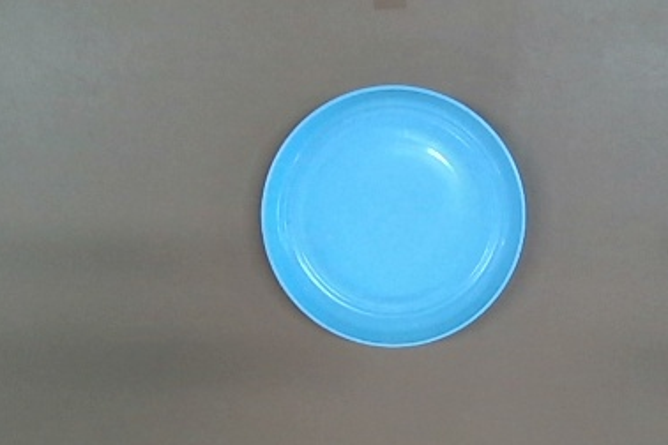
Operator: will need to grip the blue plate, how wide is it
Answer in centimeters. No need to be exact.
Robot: 20cm
